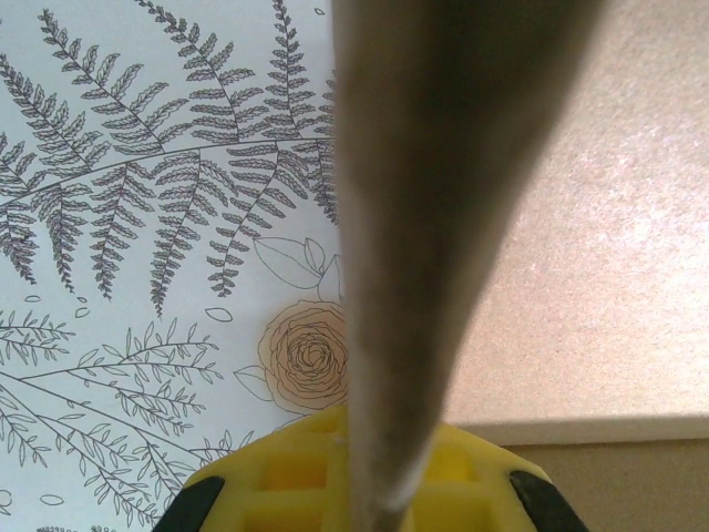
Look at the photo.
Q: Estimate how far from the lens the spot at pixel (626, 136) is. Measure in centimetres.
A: 14
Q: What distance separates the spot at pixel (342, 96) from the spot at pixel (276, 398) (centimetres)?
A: 10
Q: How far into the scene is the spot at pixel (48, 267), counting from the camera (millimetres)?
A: 143
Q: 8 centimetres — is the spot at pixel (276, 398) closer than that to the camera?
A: no
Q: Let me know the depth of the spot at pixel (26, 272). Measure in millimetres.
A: 143
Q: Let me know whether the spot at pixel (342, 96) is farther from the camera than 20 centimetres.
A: no
